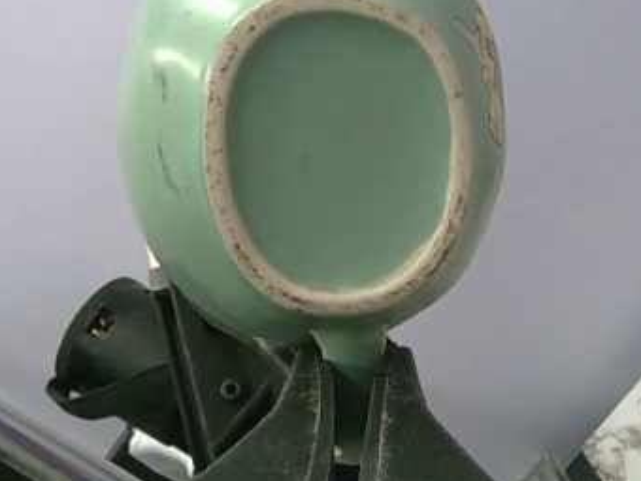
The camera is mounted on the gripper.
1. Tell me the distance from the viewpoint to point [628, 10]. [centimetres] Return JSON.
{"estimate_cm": 70.5}
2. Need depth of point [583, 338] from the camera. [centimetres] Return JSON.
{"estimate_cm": 77.7}
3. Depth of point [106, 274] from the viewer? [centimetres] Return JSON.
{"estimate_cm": 77.6}
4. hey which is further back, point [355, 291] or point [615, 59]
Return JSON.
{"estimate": "point [615, 59]"}
